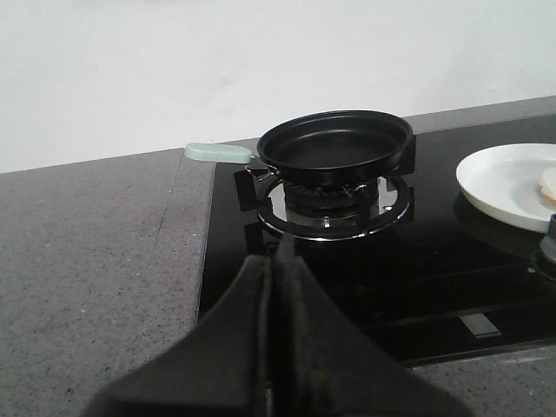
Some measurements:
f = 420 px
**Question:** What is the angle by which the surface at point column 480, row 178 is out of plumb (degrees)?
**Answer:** 65°

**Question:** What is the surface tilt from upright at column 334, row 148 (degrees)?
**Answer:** 78°

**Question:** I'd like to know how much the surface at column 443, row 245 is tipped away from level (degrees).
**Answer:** 1°

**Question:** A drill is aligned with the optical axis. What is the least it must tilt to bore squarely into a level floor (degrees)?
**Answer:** 61°

